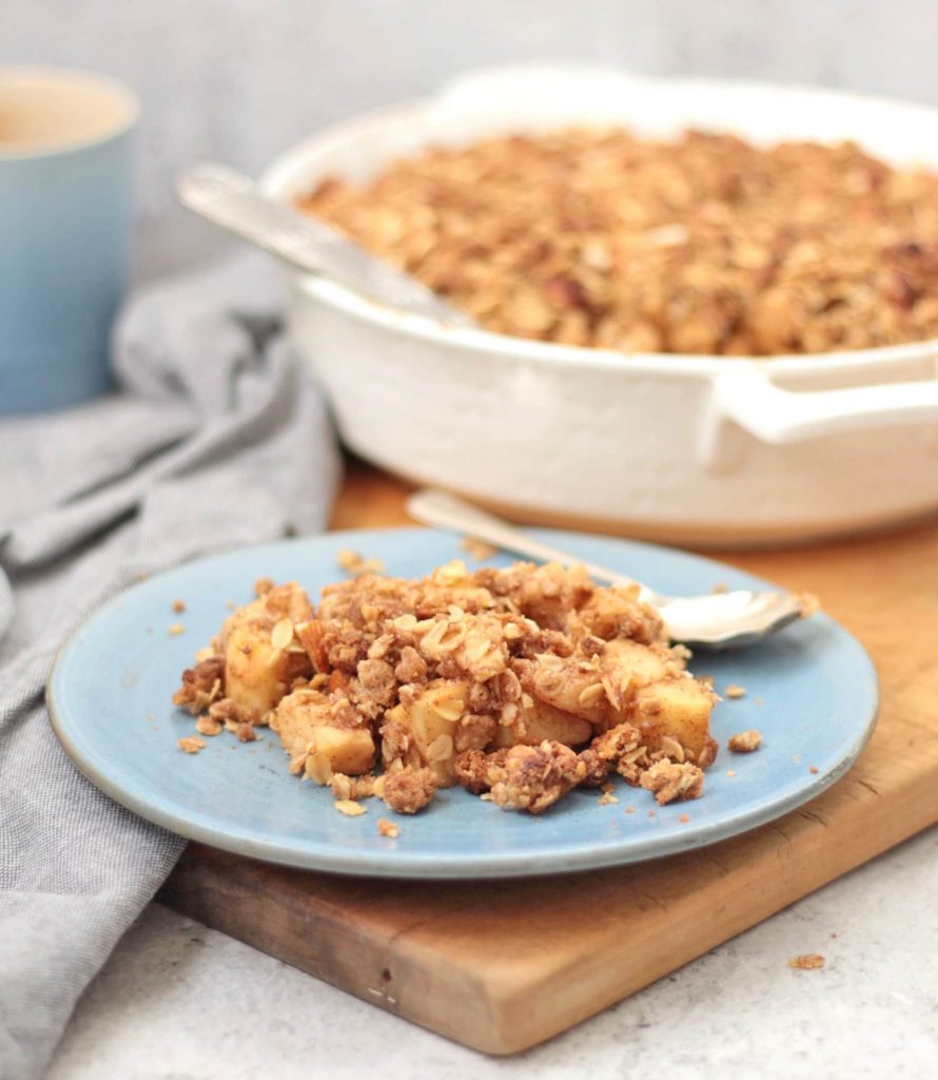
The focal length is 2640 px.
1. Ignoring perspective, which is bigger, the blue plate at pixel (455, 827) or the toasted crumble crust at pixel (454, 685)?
The blue plate.
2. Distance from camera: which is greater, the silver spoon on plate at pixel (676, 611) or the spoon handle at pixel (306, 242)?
The spoon handle.
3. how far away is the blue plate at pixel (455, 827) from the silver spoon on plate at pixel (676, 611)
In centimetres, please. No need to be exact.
~12cm.
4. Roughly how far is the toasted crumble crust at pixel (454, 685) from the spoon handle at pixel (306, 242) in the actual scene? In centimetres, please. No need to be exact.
~25cm.
